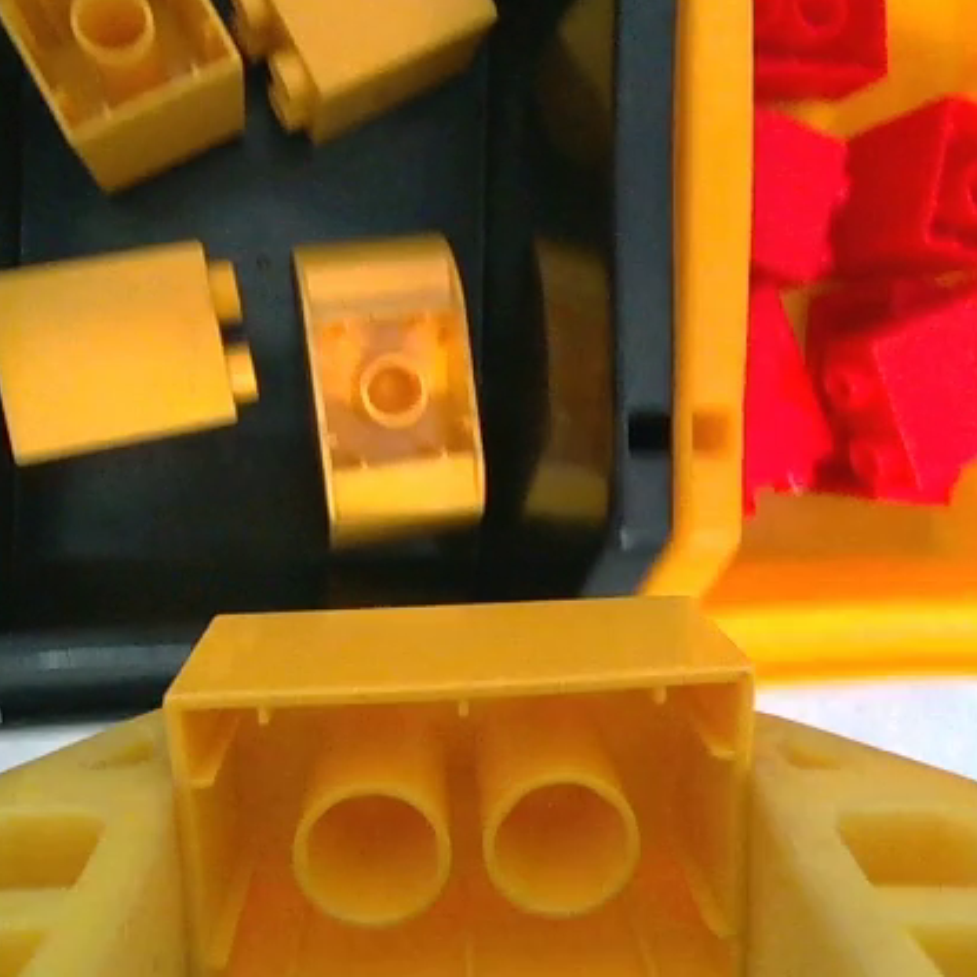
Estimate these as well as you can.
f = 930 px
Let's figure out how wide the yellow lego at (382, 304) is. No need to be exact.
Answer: Around 3 cm
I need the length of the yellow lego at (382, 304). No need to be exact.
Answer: Around 6 cm
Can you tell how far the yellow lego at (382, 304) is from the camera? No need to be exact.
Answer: Around 18 cm
